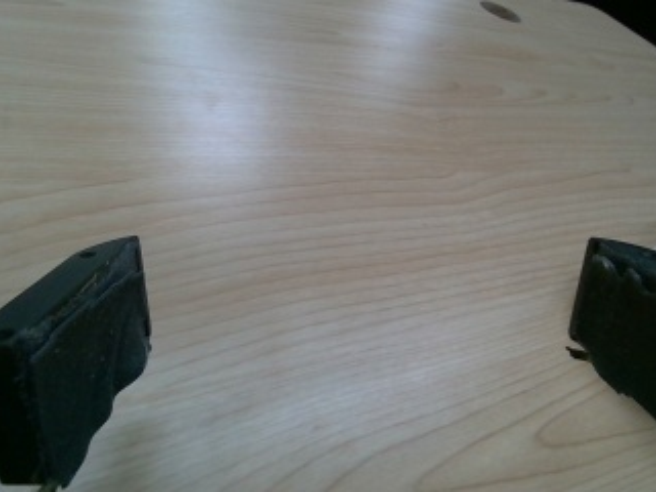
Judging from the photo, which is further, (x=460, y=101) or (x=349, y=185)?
(x=460, y=101)

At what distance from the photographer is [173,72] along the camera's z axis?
22.6 cm

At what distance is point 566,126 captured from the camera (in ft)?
1.083

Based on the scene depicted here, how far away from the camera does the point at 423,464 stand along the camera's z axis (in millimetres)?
132

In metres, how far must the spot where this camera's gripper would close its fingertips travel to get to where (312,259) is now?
0.061

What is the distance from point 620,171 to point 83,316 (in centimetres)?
34.1

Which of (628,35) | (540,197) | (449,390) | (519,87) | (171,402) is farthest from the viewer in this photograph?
(628,35)

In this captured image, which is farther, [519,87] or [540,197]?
[519,87]

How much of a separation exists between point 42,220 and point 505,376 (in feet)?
0.560

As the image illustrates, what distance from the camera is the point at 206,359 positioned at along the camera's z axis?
13.2 centimetres

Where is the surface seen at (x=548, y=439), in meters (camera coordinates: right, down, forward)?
(0.074, 0.065, 0.151)

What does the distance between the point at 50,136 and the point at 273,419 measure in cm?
14.0

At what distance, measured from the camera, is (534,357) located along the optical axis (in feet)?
0.566

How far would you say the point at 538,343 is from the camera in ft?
0.584

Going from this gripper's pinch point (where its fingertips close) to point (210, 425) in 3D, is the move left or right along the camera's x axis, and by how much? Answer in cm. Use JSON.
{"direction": "left", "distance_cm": 3.9}

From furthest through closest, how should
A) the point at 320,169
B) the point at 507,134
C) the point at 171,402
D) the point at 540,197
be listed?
the point at 507,134 → the point at 540,197 → the point at 320,169 → the point at 171,402

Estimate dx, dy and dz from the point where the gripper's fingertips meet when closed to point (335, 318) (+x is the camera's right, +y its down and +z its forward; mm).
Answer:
(-4, 23, 44)

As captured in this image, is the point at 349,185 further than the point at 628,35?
No

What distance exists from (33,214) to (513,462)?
0.580 ft

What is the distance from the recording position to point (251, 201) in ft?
0.595

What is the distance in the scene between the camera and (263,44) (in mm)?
276

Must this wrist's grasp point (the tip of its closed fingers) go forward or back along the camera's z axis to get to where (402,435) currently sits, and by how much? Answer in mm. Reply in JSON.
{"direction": "forward", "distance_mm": 24}

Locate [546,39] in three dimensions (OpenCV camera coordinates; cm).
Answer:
(22.7, -21.4, 46.6)

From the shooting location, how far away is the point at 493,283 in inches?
7.59

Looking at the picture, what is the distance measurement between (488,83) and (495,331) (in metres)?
0.235

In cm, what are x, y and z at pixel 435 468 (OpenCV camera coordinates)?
(3.2, 6.6, 13.2)

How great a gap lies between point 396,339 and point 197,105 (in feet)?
0.475
